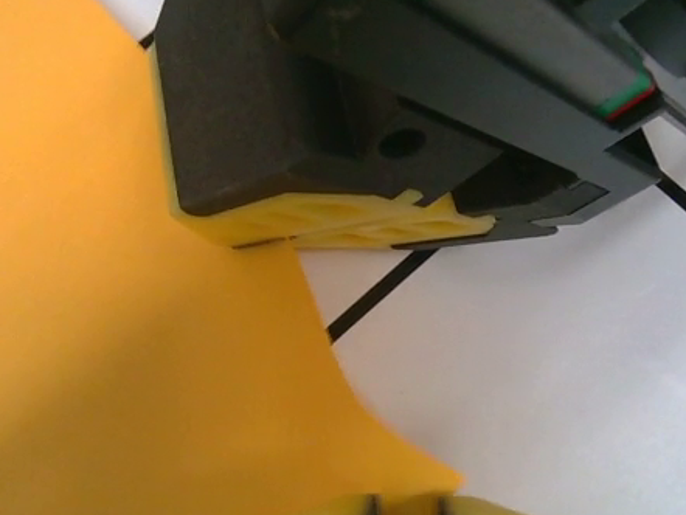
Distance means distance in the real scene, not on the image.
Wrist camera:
[INFO] Euclidean distance point (110, 267) to point (250, 404): 53 mm
[INFO] point (168, 76) z-depth: 110 mm
[INFO] camera range to point (252, 194): 88 mm
[INFO] point (149, 311) distance from viewpoint: 157 mm
